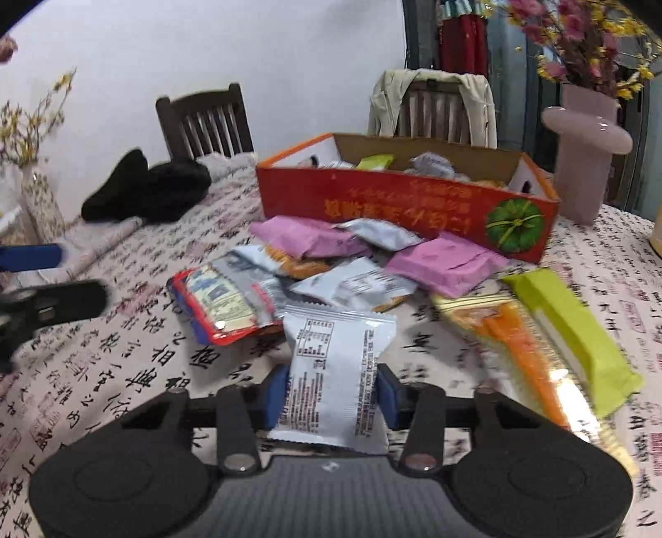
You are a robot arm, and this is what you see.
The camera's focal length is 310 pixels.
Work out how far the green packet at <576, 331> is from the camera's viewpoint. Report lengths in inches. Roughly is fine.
6 in, roughly.
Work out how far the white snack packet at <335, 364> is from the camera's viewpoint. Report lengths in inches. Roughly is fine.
5 in, roughly.
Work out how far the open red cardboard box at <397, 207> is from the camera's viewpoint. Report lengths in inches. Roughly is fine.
12 in, roughly.
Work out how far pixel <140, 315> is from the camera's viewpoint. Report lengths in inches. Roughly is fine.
9 in, roughly.
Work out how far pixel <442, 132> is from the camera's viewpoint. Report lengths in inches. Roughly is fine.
43 in, roughly.
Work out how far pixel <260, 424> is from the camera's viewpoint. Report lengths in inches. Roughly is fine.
3 in, roughly.
